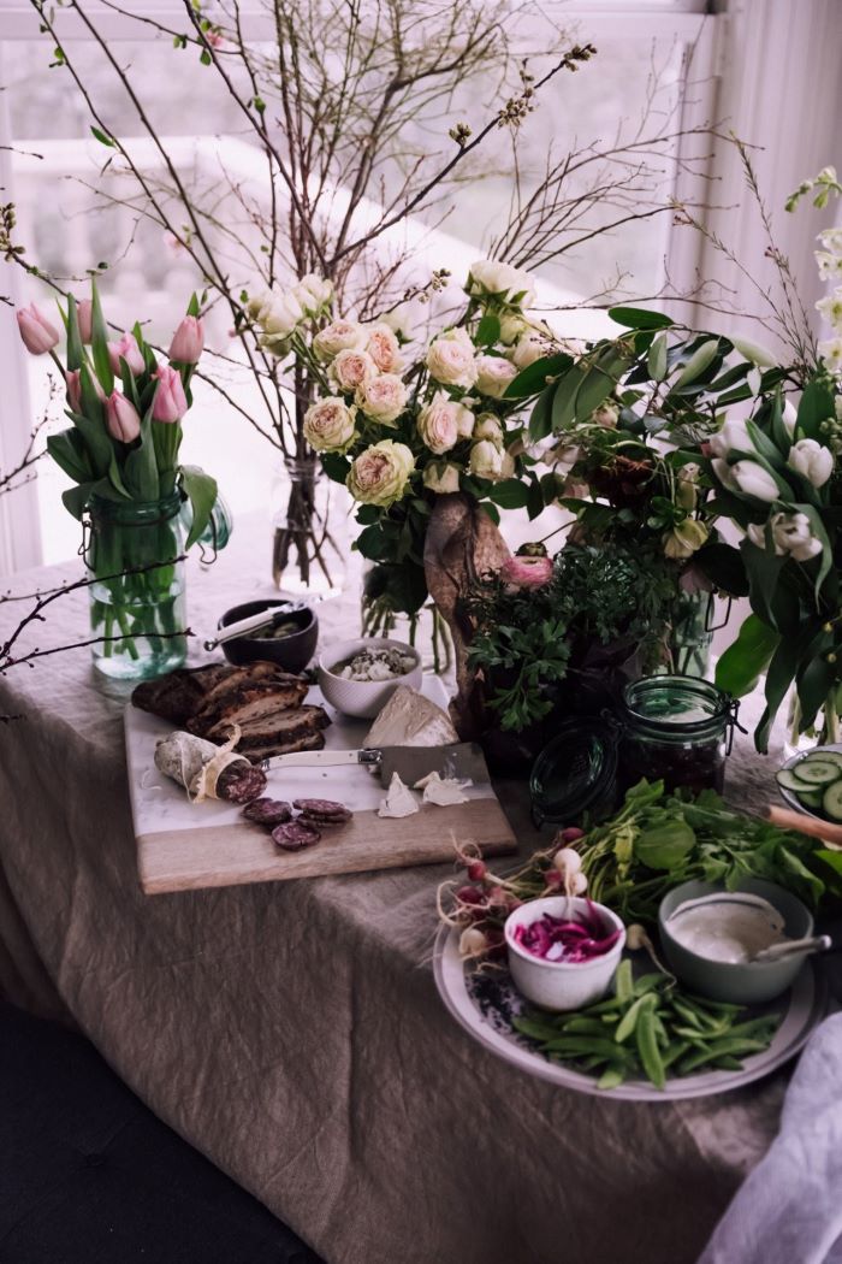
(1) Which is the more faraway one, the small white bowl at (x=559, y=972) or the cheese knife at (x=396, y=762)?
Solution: The cheese knife
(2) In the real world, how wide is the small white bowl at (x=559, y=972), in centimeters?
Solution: Approx. 9.2 centimeters
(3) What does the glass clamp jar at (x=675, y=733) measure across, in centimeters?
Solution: Approx. 10.5 centimeters
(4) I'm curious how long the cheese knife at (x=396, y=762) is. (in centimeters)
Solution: Approx. 20.8 centimeters
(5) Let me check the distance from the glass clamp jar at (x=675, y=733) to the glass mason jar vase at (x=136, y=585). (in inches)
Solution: Approx. 24.8 inches
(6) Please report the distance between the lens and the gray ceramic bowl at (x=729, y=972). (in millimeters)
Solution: Approx. 1404 millimeters
